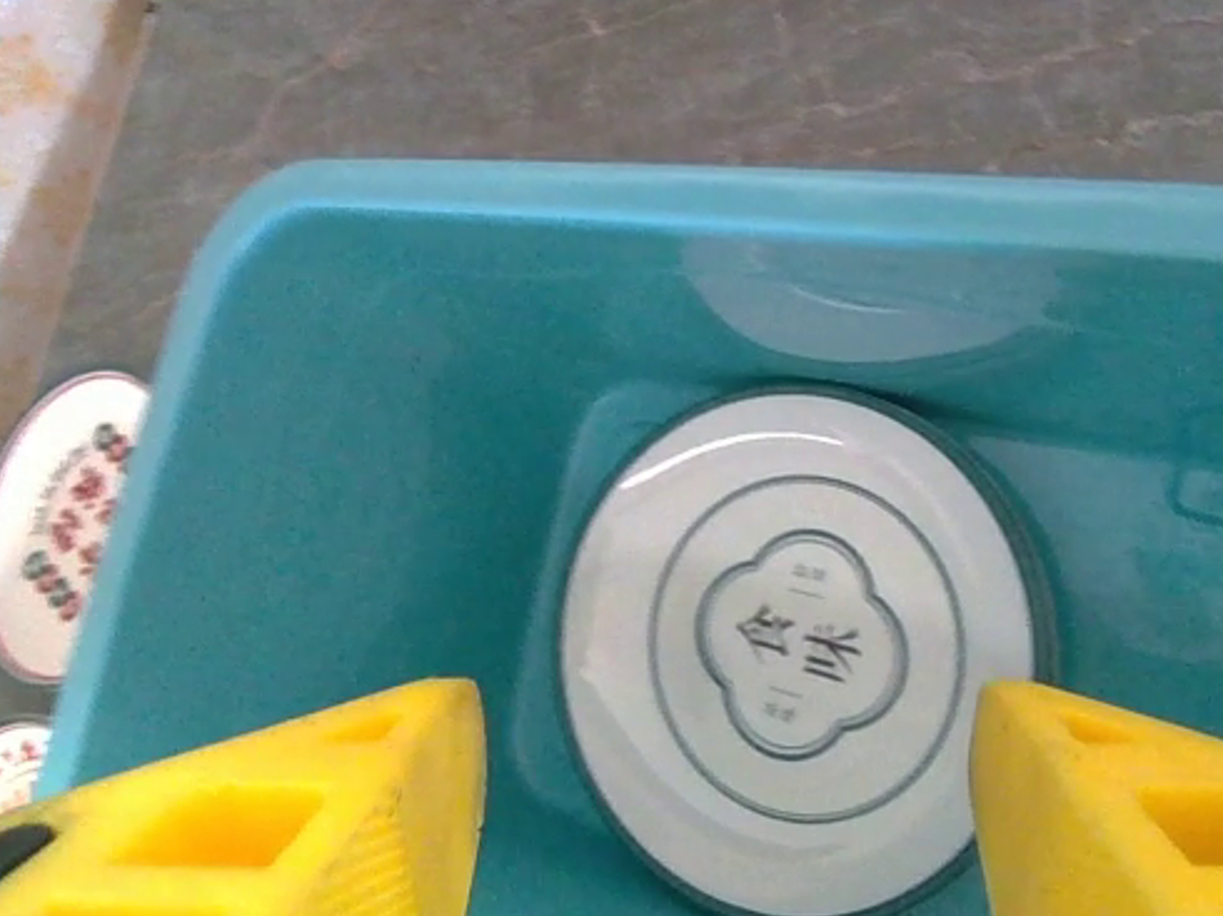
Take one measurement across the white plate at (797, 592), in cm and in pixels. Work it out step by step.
True size ≈ 17.2 cm
Edge pixels: (701, 892), (878, 409)
Size in pixels = sqrt((878 - 701)^2 + (892 - 409)^2) = 514 px
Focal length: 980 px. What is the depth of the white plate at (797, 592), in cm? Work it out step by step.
Distance = focal length * true size / size in pixels = 980 * 17.2 / 514 = 32.8 cm
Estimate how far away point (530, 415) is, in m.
0.391
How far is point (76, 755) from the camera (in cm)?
26.0
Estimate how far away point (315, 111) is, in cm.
56.0
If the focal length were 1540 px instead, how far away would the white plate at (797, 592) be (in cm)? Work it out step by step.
Distance = focal length * true size / size in pixels = 1540 * 17.2 / 514 = 51.5 cm
